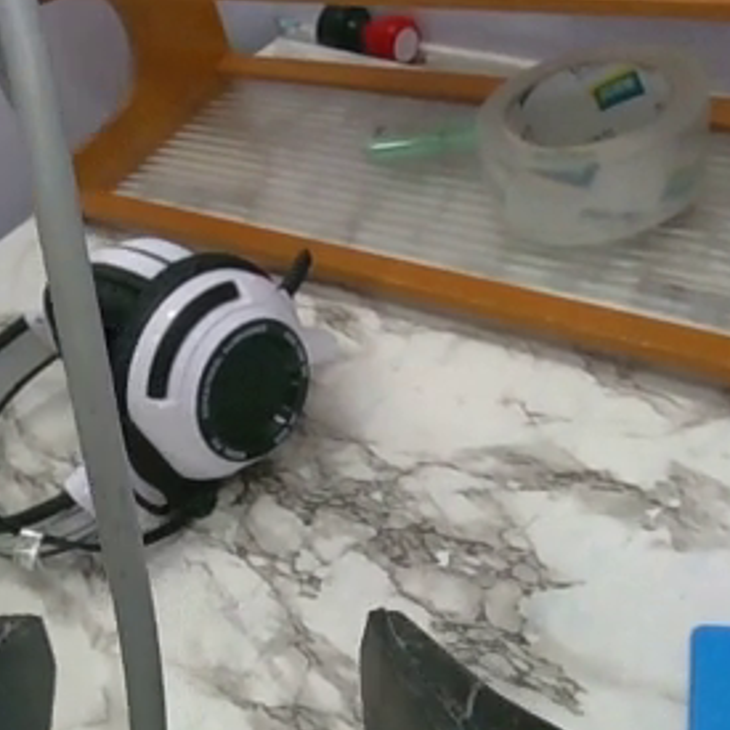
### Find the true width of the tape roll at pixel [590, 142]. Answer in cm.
Best guess: 10.4 centimeters.

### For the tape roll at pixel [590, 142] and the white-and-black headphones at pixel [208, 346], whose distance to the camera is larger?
The tape roll is more distant.

